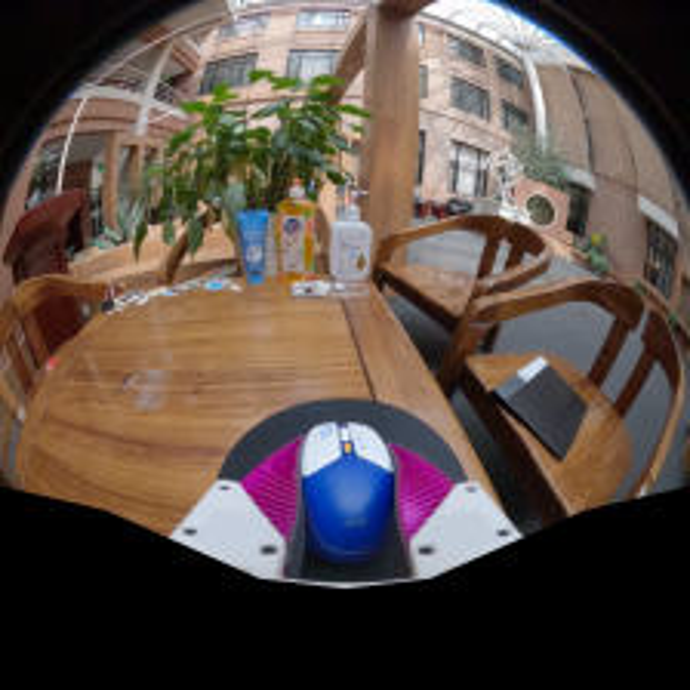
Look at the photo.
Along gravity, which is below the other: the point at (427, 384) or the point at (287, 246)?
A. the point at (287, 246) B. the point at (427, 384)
B
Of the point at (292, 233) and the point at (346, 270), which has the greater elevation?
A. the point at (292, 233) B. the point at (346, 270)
A
